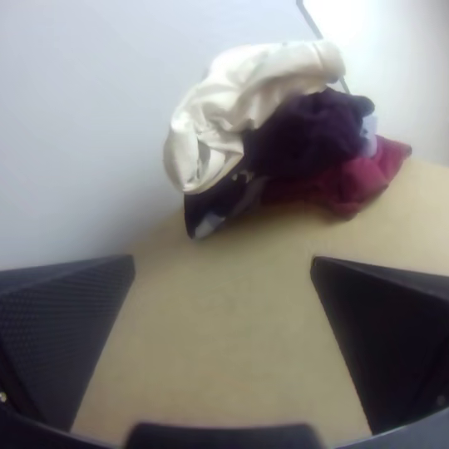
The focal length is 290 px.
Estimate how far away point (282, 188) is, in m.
0.34
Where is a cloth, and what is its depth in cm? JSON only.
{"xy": [264, 74], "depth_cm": 26.0}
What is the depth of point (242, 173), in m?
0.32
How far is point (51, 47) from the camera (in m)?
0.51
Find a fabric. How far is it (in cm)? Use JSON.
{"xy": [306, 140], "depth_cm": 26.4}
